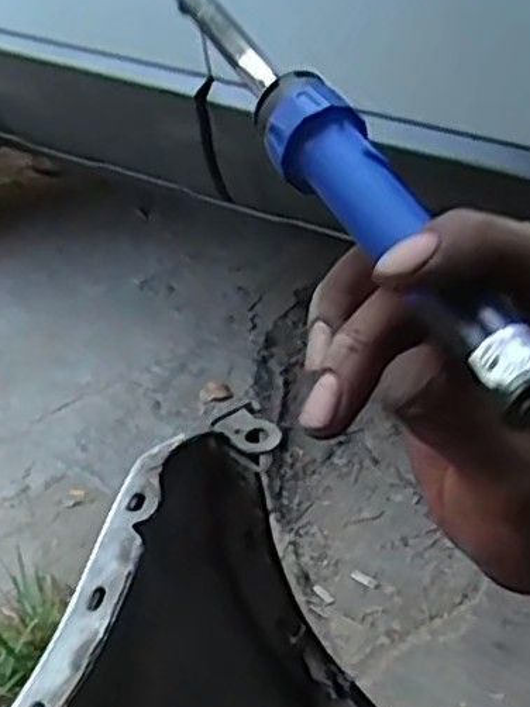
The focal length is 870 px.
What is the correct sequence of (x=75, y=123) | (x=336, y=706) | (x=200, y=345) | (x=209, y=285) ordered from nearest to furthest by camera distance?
(x=336, y=706) → (x=75, y=123) → (x=200, y=345) → (x=209, y=285)

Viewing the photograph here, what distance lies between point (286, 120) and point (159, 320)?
40.41 inches

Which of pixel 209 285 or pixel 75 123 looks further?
pixel 209 285

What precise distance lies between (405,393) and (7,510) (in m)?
0.838

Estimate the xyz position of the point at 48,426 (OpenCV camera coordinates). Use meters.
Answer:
(-0.273, 0.093, 1.099)

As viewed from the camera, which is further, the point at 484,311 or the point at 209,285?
the point at 209,285

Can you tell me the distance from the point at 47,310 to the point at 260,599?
95.1cm

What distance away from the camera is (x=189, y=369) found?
3.751 feet

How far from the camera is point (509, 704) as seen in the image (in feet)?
2.502

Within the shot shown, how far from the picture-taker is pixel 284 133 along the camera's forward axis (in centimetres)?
25.5

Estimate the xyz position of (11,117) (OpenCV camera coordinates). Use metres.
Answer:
(-0.303, -0.281, 1.083)

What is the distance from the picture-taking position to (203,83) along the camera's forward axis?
842 mm

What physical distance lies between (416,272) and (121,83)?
2.581 ft

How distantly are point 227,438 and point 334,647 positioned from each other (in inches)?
19.28

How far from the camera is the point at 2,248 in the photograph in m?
1.574

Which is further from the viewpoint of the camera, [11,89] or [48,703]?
[11,89]

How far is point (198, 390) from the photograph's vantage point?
1.120m

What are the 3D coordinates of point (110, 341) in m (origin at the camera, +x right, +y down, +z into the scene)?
(-0.218, -0.015, 1.240)

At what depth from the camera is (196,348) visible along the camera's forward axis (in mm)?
1172

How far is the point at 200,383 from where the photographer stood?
112.9 centimetres

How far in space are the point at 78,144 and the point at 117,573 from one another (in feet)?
2.648

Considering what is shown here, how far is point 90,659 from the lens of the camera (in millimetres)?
301

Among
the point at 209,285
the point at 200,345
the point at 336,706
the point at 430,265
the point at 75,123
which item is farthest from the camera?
the point at 209,285
